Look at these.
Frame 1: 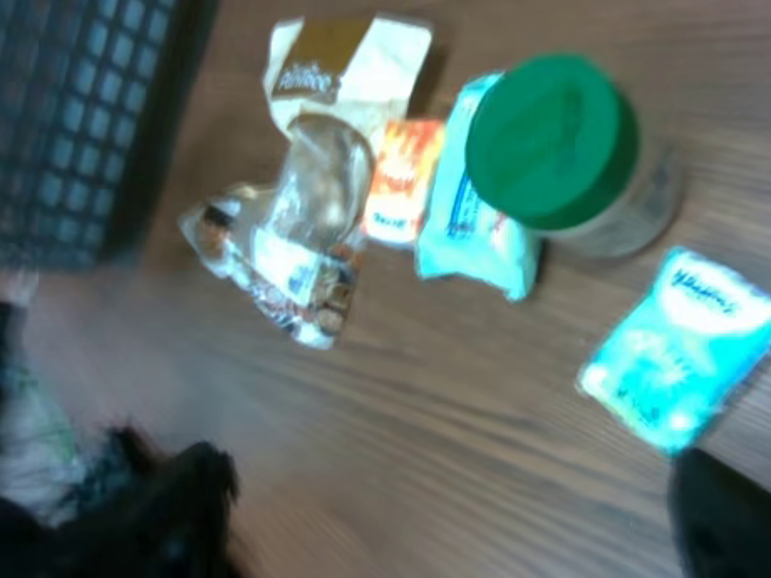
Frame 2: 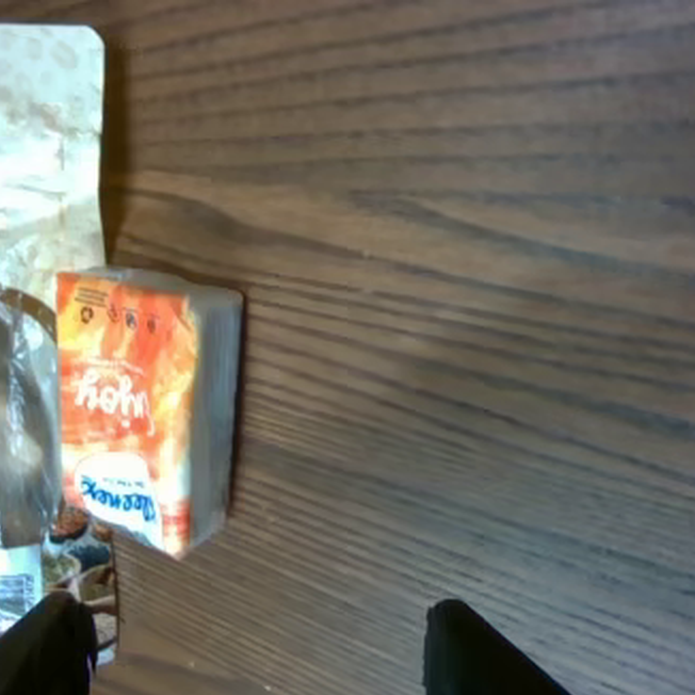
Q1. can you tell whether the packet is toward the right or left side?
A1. Left

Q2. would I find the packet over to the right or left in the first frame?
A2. Right

